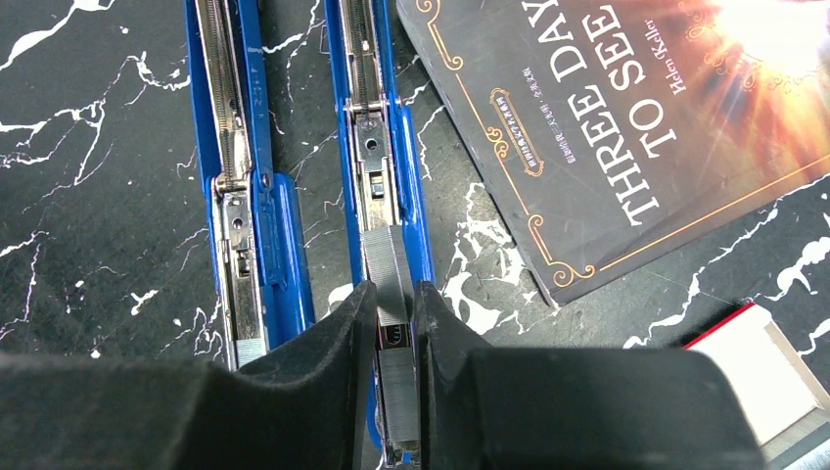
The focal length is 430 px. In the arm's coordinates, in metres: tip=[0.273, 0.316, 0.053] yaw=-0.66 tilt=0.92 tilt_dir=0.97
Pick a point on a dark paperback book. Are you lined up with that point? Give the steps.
Dark paperback book: pixel (638, 108)
Where the gripper would land if lowered vertically: (395, 288)
Gap right in the image ~ 0.097 m
Gap up in the image ~ 0.070 m
Image right, in the arm's axes = (cos(yaw), sin(yaw)) = (cos(-0.66), sin(-0.66)) = (0.790, -0.613)
Image up, in the arm's axes = (-sin(yaw), cos(yaw)) = (0.613, 0.790)
Move = gap right * image right + gap up * image up = 0.097 * (0.790, -0.613) + 0.070 * (0.613, 0.790) = (0.120, -0.004) m
New position = tip + move = (0.273, 0.316) + (0.120, -0.004) = (0.393, 0.312) m
Length of the move = sqrt(0.120**2 + (-0.004)**2) = 0.120 m
Lined up (within 0.02 m)? 0.120 >= 0.02, so no
